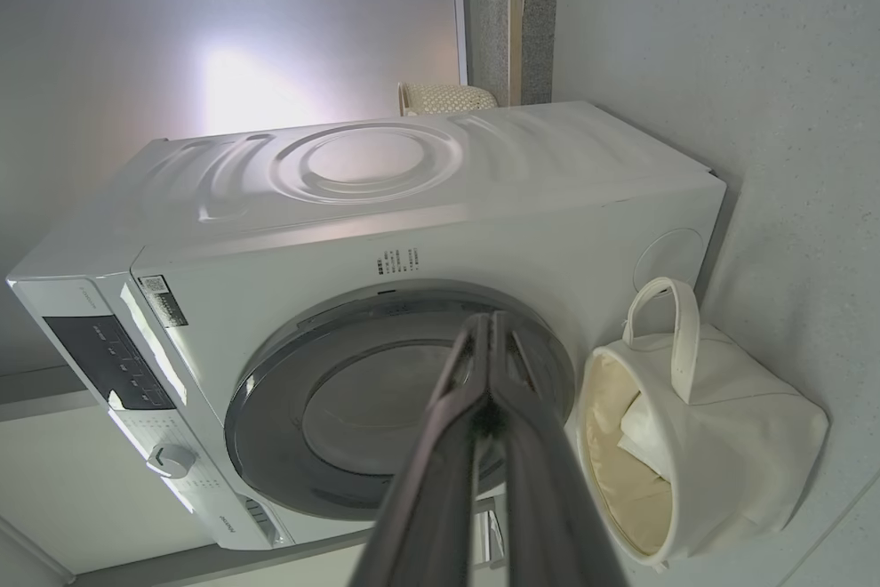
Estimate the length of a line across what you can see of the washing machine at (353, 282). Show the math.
Actual size: about 90.1 cm
Endpoints: (138, 449), (586, 103)
Size in the image = sqrt((586 - 138)^2 + (449 - 103)^2) = 566 px
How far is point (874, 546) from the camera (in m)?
0.445
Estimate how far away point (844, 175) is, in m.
0.439
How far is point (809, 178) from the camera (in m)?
0.480
